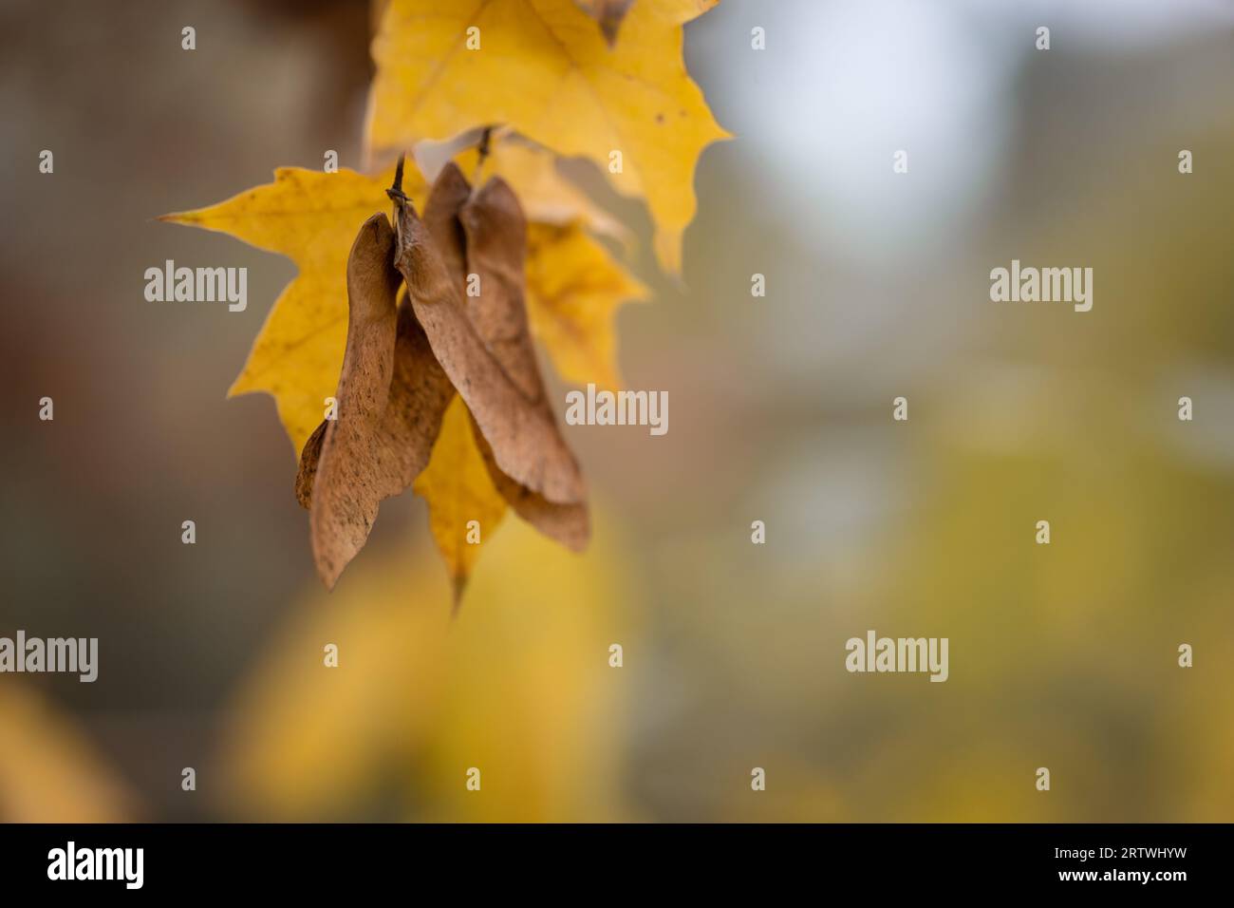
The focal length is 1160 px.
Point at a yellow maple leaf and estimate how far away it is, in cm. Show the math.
Position in the image: (322, 308)
Edge pixels: (163, 218), (611, 337)
Apparent size = √((611 − 163)² + (337 − 218)²) = 464 px
Real size ≈ 6.0 cm
Distance from the camera = focal length × real size ÷ apparent size = 1160 × 6.0 ÷ 464 = 15.0 cm
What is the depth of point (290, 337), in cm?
14.5
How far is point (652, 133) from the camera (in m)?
0.14
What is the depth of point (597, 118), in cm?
14.3
